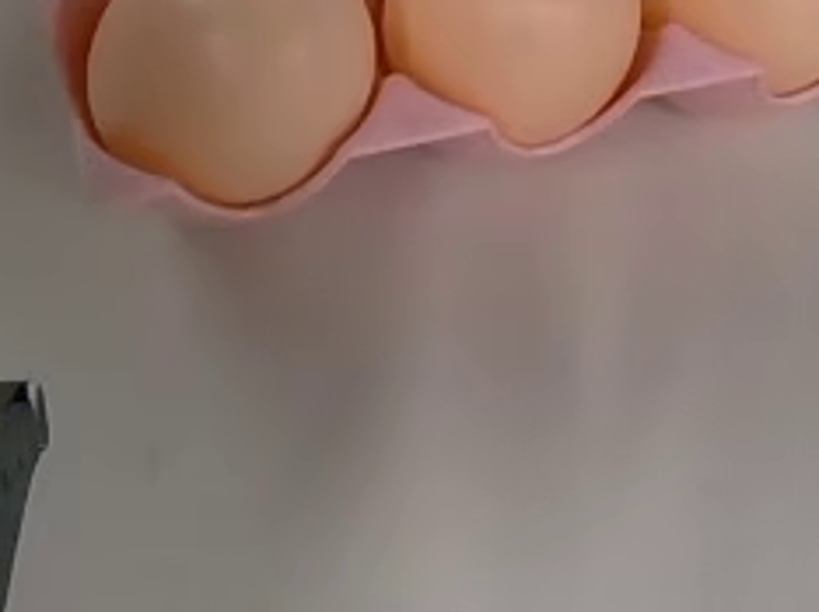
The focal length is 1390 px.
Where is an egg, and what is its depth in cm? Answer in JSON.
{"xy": [236, 50], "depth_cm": 18.1}
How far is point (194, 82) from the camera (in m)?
0.182
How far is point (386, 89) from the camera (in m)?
0.194
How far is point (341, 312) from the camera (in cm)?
20.8
